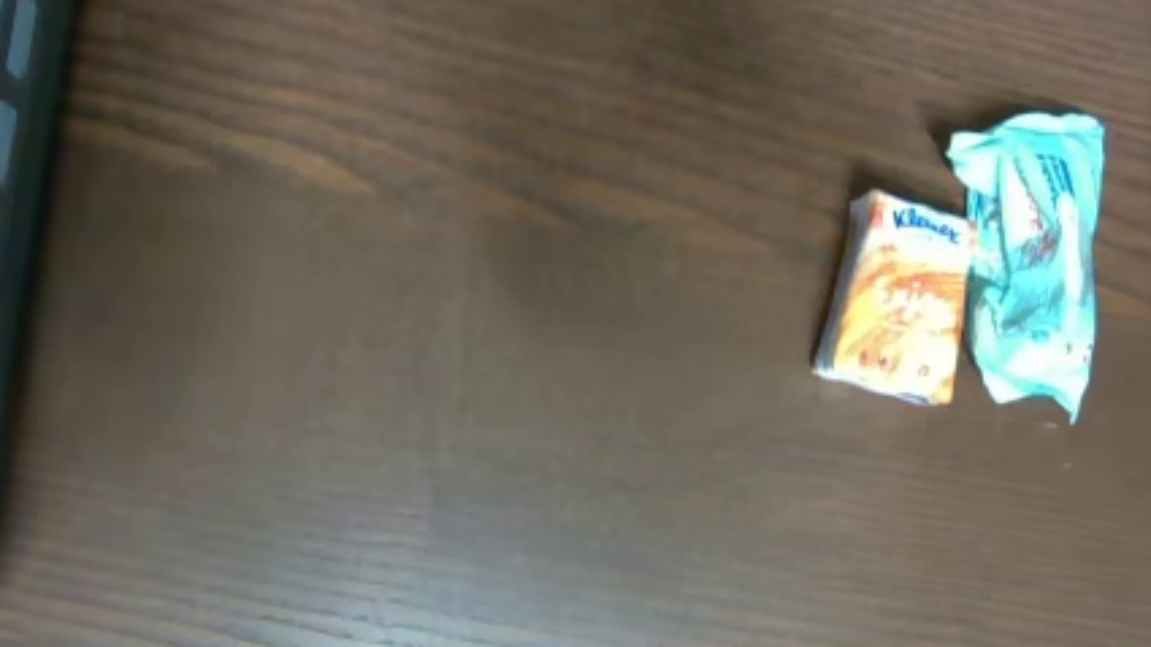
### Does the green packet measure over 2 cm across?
yes

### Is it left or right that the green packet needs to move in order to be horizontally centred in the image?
left

